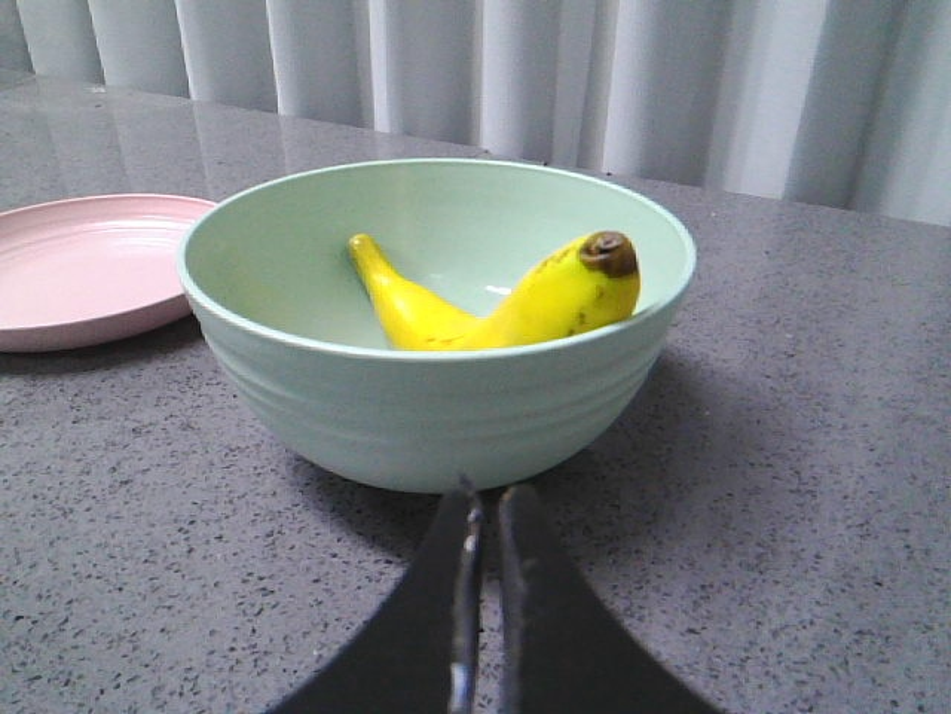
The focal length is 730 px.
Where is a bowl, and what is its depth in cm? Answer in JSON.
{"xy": [397, 420], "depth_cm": 21.9}
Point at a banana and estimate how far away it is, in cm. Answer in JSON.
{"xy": [583, 289], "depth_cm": 22.9}
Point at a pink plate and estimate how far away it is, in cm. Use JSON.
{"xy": [86, 264], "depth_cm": 47.3}
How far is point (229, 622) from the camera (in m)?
0.236
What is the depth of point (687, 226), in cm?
56.0
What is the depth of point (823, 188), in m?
0.626
